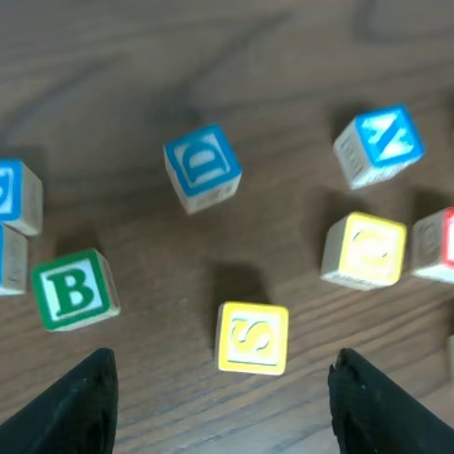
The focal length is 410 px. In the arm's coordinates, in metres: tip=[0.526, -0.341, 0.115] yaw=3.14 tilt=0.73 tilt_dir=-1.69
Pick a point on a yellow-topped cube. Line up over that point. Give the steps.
Yellow-topped cube: pixel (252, 323)
Where the gripper would land: (195, 353)
Offset right in the image ≈ 0.024 m
Offset up in the image ≈ 0.015 m
Image right, in the arm's axes = (cos(yaw), sin(yaw)) = (cos(3.14), sin(3.14)) = (-1.000, 0.002)
Image up, in the arm's axes = (-sin(yaw), cos(yaw)) = (-0.002, -1.000)
Move = offset right * image right + offset up * image up = 0.024 * (-1.000, 0.002) + 0.015 * (-0.002, -1.000) = (-0.024, -0.015) m
New position = tip + move = (0.526, -0.341) + (-0.024, -0.015) = (0.502, -0.356) m
Length of the move = sqrt((-0.024)^2 + (-0.015)^2) = 0.028 m
Lined up already (within 0.02 m)? 0.028 >= 0.02, so no
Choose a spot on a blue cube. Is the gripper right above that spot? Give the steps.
Blue cube: pixel (202, 165)
Where the gripper would land: (195, 353)
Offset right in the image ≈ 0.000 m
Offset up in the image ≈ 0.089 m
Image right, in the arm's axes = (cos(yaw), sin(yaw)) = (cos(3.14), sin(3.14)) = (-1.000, 0.002)
Image up, in the arm's axes = (-sin(yaw), cos(yaw)) = (-0.002, -1.000)
Move = offset right * image right + offset up * image up = 0.000 * (-1.000, 0.002) + 0.089 * (-0.002, -1.000) = (0.000, -0.089) m
New position = tip + move = (0.526, -0.341) + (0.000, -0.089) = (0.526, -0.430) m
Length of the move = sqrt(0.000^2 + (-0.089)^2) = 0.089 m
Lined up (within 0.02 m)? 0.089 >= 0.02, so no
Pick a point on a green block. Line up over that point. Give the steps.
Green block: pixel (73, 288)
Where the gripper would land: (195, 353)
Offset right in the image ≈ -0.056 m
Offset up in the image ≈ 0.029 m
Image right, in the arm's axes = (cos(yaw), sin(yaw)) = (cos(3.14), sin(3.14)) = (-1.000, 0.002)
Image up, in the arm's axes = (-sin(yaw), cos(yaw)) = (-0.002, -1.000)
Move = offset right * image right + offset up * image up = -0.056 * (-1.000, 0.002) + 0.029 * (-0.002, -1.000) = (0.056, -0.029) m
New position = tip + move = (0.526, -0.341) + (0.056, -0.029) = (0.582, -0.370) m
Length of the move = sqrt(0.056^2 + (-0.029)^2) = 0.063 m
Lined up already (within 0.02 m)? 0.063 >= 0.02, so no
